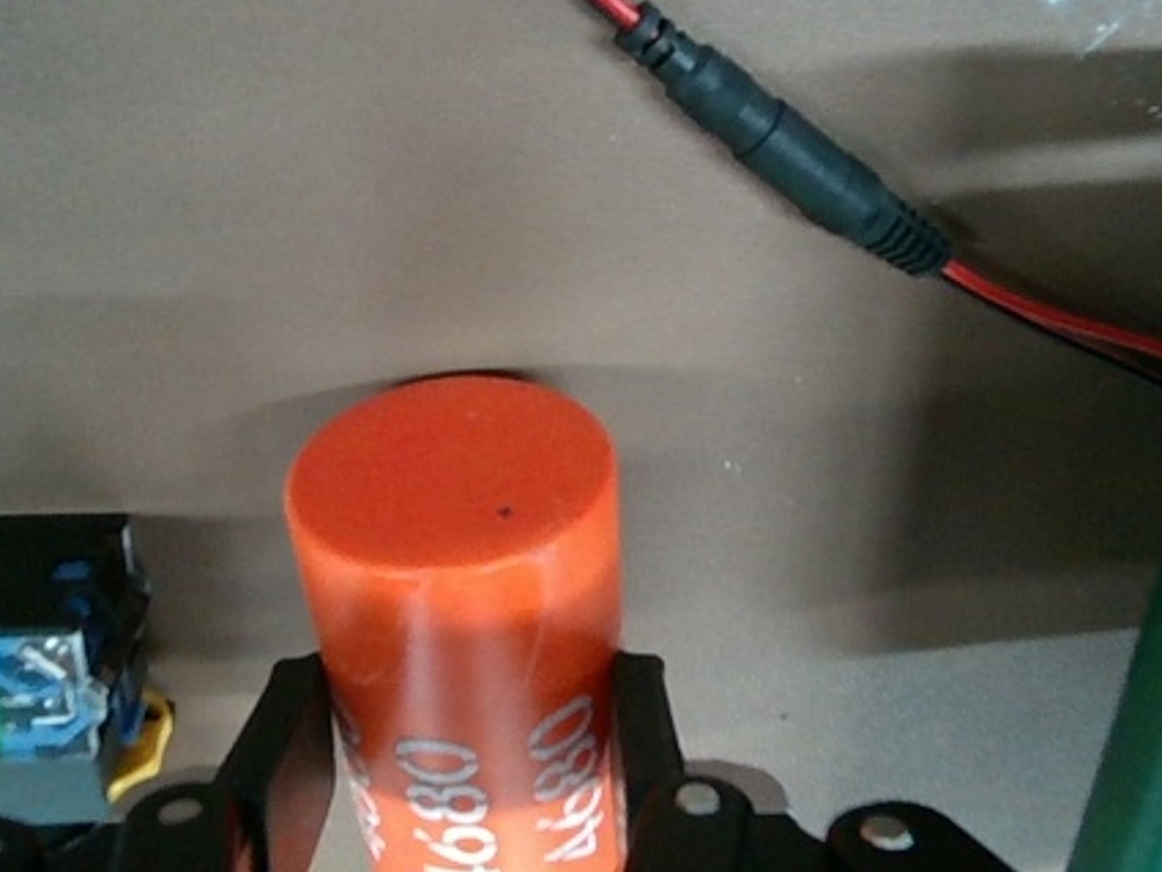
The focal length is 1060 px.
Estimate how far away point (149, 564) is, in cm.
18.0
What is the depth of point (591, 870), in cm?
16.3
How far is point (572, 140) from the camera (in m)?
0.15
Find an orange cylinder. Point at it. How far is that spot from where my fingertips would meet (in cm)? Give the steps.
Where the fingertips would meet: at (469, 715), depth ≈ 16.4 cm
Orange cylinder: at (452, 507), depth ≈ 13.9 cm
Ahead = object depth - fingertip depth = 13.9 - 16.4 = -2.5 cm
Right of the fingertips ≈ -0.1 cm
Down from the fingertips ≈ -3.7 cm
Total distance = sqrt(ahead^2 + right^2 + down^2) = sqrt((-2.5)^2 + (-0.1)^2 + (-3.7)^2) = 4.5 cm
